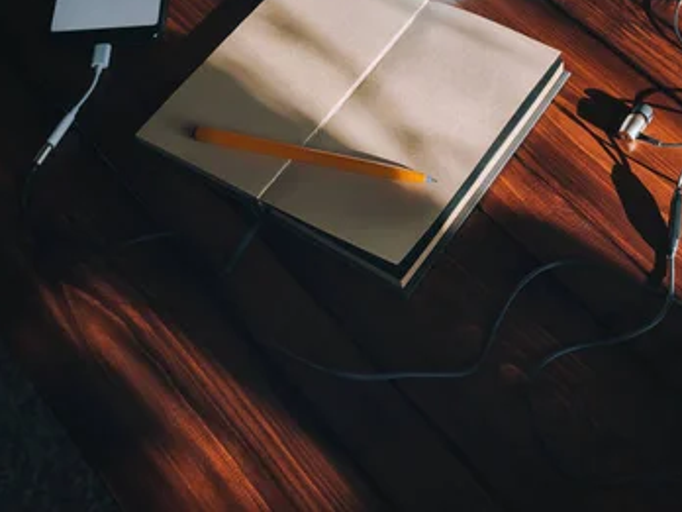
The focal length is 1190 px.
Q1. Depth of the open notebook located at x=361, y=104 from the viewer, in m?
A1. 0.722

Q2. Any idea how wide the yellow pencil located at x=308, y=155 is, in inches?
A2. 0.3

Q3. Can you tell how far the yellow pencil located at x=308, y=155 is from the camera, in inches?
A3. 27.4

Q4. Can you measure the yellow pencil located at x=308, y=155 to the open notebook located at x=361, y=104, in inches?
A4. 2.0

